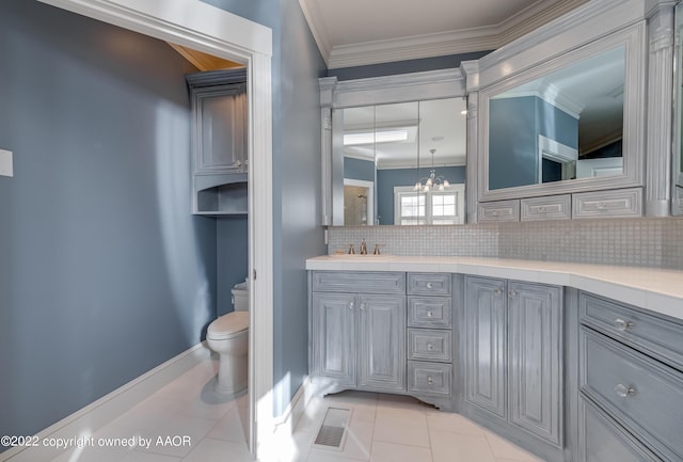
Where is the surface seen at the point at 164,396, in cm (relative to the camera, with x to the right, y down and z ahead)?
(-126, 118, 203)

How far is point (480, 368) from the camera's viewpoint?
5.51 feet

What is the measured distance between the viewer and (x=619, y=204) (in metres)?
1.44

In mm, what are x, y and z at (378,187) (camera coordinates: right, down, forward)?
(303, -359, 2338)

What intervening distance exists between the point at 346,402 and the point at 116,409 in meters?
1.46

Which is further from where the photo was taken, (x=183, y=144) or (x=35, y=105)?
(x=183, y=144)

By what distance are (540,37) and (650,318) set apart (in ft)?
5.50

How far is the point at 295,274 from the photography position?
1788 millimetres

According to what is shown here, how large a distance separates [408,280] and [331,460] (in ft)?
3.49

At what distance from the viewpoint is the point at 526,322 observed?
149cm

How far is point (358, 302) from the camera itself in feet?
6.28

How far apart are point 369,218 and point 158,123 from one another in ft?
5.86

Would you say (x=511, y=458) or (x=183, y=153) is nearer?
(x=511, y=458)

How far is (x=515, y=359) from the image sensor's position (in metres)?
1.53

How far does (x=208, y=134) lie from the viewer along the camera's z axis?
246cm

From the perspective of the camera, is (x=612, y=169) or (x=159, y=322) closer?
(x=612, y=169)

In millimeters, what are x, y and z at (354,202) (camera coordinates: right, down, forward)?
(111, -239, 2359)

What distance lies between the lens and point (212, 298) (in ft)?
8.97

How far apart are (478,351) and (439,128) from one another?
1.60 m

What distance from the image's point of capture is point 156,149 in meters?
2.15

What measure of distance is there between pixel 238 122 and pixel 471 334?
238 centimetres
